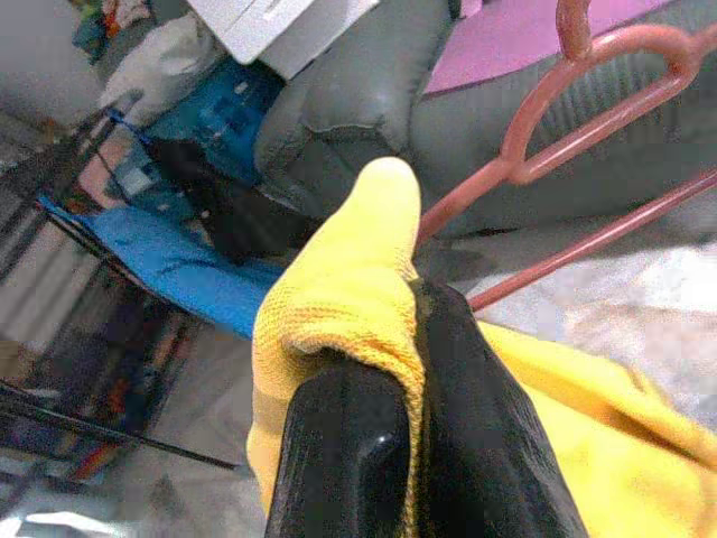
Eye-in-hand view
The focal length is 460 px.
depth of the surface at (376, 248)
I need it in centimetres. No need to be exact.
10cm
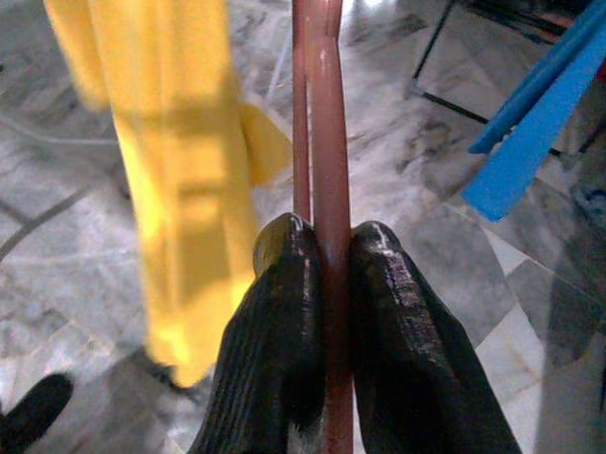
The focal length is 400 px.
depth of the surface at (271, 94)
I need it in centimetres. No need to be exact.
111cm
